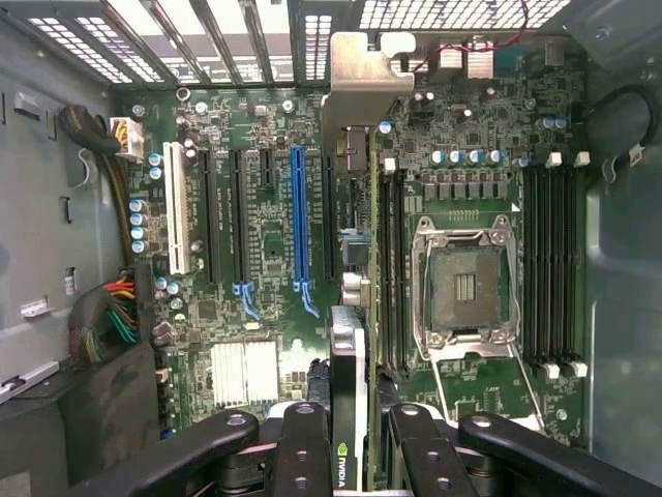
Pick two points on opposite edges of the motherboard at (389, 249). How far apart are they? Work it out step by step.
Physical span ≈ 31.4 cm
Edges: (135, 249), (582, 250)
Span in the image = √((582 - 135)² + (250 - 249)²) = 447 px
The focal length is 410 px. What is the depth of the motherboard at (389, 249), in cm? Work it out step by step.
Distance from the camera = focal length × physical span / span in the image = 410 × 31.4 / 447 = 28.8 cm
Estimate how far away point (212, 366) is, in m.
0.283
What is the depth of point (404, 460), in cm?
8.3
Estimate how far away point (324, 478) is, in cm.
7.5
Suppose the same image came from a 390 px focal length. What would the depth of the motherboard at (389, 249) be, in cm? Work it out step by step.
Distance from the camera = focal length × physical span / span in the image = 390 × 31.4 / 447 = 27.4 cm
